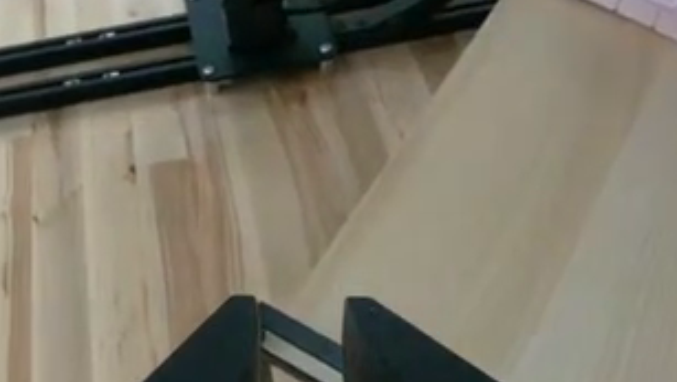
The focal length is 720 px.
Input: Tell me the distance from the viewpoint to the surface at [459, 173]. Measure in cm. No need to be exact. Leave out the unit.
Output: 41
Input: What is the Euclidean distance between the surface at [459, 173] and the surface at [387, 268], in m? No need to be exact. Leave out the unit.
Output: 0.08
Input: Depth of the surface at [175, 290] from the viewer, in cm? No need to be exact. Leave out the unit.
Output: 53
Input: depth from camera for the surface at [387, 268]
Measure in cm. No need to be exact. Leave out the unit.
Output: 38
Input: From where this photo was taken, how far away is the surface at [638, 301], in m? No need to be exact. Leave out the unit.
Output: 0.37
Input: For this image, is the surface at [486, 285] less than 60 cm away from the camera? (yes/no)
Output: Yes.
